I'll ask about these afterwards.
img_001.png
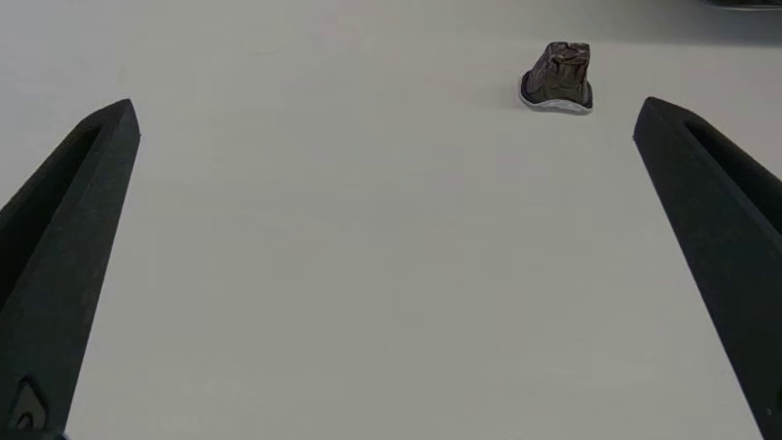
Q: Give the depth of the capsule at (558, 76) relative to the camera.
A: 29.4 cm
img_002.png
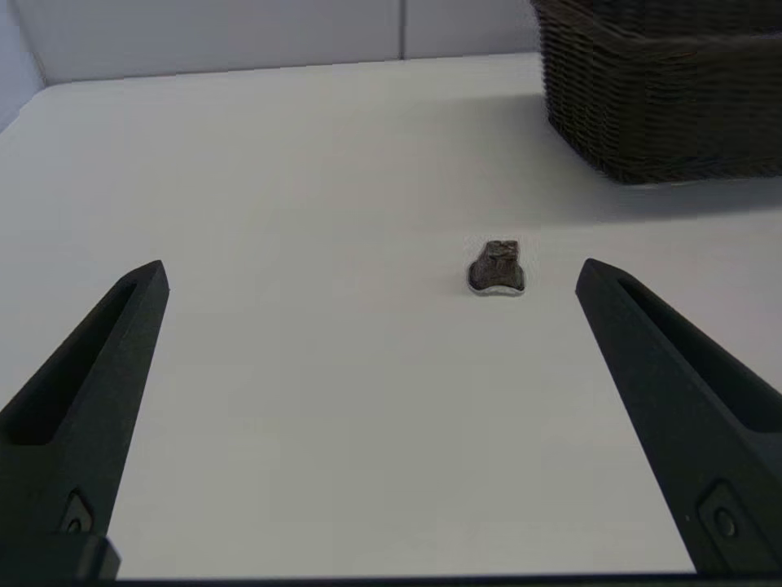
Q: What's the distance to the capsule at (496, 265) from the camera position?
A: 30.8 cm
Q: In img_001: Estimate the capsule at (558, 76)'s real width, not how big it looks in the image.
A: 3.0 cm
